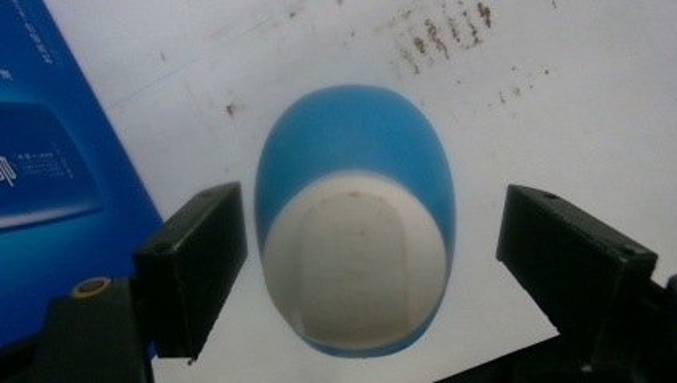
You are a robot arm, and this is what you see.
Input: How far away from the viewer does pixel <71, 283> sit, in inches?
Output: 6.8 inches, roughly.
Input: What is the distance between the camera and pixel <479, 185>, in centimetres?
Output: Roughly 24.4 centimetres.
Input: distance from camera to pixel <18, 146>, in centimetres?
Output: 17.2 centimetres or so.
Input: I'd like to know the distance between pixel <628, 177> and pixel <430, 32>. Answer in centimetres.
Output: Around 17.0 centimetres, point to point.
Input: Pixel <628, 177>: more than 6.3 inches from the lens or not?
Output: Yes
